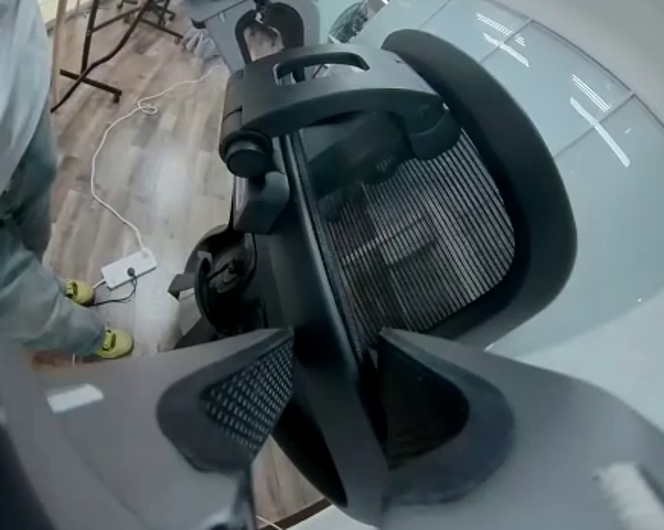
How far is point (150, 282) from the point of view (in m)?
1.07

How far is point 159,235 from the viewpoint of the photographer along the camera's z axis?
1.17m

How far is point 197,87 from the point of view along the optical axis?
1.70m

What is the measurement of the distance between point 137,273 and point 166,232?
306 millimetres

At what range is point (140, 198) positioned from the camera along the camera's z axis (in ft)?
3.73

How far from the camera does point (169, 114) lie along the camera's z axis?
56.06 inches

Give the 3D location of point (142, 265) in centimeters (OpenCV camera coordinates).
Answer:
(-101.3, 4.2, 105.5)

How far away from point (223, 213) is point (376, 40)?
401.2cm

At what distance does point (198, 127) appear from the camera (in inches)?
62.73

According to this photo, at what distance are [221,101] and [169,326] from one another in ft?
7.14

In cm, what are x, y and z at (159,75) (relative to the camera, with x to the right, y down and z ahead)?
(-168.6, -170.5, 142.5)

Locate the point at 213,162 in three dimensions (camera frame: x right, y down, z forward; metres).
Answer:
(-0.947, -0.783, 1.593)

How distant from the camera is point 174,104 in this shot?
147.5 cm

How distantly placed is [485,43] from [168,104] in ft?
11.18

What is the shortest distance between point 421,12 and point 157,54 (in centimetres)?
372.5

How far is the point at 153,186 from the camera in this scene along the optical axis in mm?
1210

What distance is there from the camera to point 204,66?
6.160ft

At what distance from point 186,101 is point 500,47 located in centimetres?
333.7
